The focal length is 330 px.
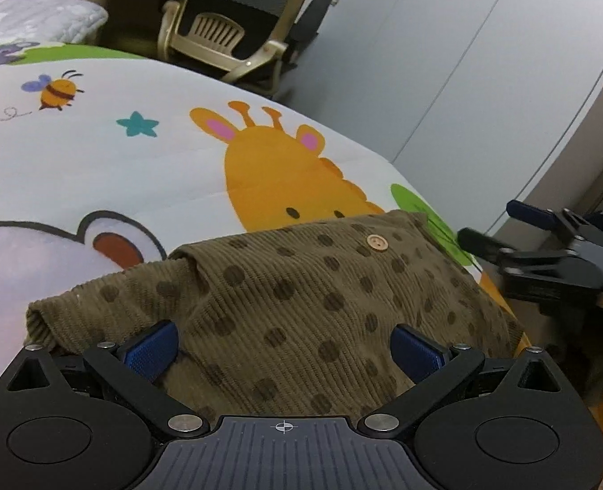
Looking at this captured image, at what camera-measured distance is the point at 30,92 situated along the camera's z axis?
0.232 metres

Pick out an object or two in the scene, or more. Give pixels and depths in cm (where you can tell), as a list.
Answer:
- brown dotted garment (305, 289)
- small wooden button (376, 241)
- cartoon blanket (103, 165): 23.1 cm
- cream chair (219, 36): 95.7 cm

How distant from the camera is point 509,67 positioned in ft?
2.148

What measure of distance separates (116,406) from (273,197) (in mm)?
264

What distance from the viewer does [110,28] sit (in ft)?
3.496

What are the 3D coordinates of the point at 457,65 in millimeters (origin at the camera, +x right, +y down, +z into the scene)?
(454, -514, 790)

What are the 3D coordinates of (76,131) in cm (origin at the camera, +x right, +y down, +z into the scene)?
(-20.0, -10.3, 23.9)

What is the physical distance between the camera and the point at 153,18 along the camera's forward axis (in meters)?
1.105

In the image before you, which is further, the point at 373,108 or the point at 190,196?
the point at 373,108

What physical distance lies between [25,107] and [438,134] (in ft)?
3.085

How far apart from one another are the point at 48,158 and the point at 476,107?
3.013 feet

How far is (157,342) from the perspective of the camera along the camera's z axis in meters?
0.109

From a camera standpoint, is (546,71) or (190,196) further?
(546,71)

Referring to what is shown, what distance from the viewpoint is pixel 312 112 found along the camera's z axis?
1375 millimetres

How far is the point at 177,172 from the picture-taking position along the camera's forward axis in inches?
10.66

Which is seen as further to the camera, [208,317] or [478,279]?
[478,279]

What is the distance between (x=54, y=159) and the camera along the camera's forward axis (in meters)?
0.205

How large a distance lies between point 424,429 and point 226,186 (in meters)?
0.265
